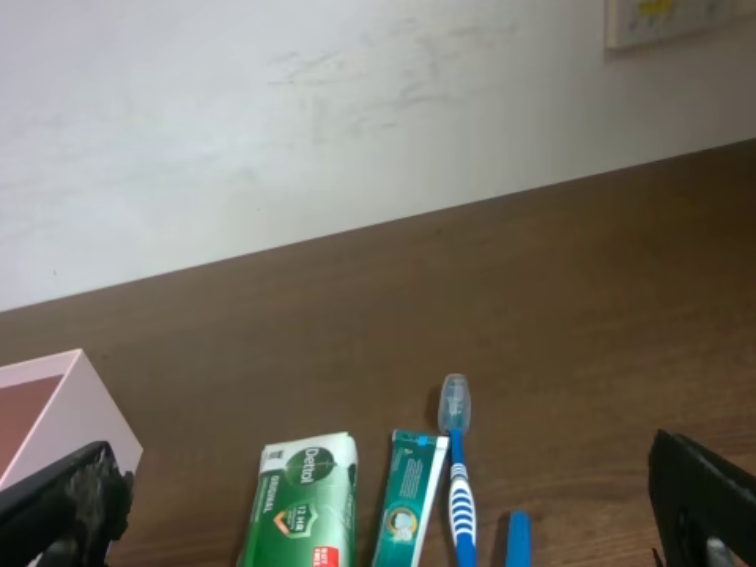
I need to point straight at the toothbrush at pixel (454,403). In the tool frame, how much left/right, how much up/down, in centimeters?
5.4 centimeters right, 12.6 centimeters down.
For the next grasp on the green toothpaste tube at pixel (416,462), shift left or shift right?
Right.
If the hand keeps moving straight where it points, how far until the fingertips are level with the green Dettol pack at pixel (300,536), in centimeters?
9.8 centimeters.
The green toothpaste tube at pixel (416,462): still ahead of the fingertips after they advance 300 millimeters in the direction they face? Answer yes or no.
No.
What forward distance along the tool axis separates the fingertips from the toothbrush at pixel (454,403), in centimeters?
18.1 centimeters.
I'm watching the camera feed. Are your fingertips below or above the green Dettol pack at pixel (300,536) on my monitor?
Above.
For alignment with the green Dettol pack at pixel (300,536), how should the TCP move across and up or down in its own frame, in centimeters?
3.1 centimeters left, 14.0 centimeters down.
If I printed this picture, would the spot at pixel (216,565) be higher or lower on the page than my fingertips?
Lower.
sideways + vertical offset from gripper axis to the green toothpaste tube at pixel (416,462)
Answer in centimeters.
2.9 centimeters right, 14.2 centimeters down.
